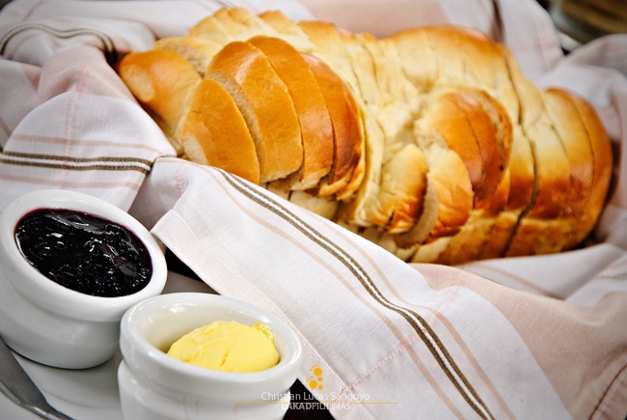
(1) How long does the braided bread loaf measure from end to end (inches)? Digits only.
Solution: 10.3
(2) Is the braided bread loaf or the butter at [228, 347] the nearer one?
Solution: butter
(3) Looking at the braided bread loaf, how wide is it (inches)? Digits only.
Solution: 4.3
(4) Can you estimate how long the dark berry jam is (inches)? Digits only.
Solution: 2.1
